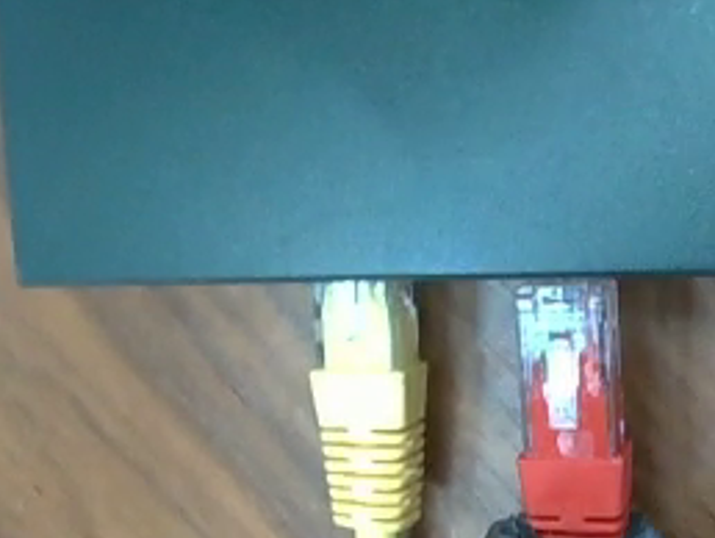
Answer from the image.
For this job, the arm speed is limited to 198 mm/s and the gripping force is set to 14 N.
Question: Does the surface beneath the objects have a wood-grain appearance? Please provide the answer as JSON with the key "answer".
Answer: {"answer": "yes"}

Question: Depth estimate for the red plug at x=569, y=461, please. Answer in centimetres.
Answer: 12.7 centimetres

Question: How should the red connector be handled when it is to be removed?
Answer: Grip the connector body, press its locking tab if it has one, and pull it straight out without tugging on the cable.

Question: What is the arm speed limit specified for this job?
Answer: 198 mm/s

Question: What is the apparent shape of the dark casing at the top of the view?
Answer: Rectangular, with straight edges

